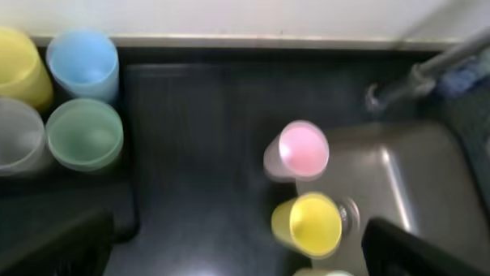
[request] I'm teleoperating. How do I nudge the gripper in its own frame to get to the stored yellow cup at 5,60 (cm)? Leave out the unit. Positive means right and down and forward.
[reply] -26.0, -3.0, 21.6
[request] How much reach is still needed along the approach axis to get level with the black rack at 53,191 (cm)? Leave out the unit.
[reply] 18.8
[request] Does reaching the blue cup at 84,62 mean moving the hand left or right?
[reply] left
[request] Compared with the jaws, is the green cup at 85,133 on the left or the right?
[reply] left
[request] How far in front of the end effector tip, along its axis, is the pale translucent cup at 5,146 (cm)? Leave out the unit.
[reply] 16.7
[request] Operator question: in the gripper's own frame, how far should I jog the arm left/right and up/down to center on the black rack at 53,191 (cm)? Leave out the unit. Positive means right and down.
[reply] -23.3, 12.6
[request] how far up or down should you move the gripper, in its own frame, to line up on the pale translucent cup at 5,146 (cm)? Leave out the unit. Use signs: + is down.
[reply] 5.2
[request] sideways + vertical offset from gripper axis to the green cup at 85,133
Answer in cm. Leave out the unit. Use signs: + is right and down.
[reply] -18.7, 5.6
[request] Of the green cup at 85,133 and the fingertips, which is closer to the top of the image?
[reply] the green cup at 85,133
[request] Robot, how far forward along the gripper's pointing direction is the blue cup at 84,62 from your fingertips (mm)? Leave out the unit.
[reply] 256
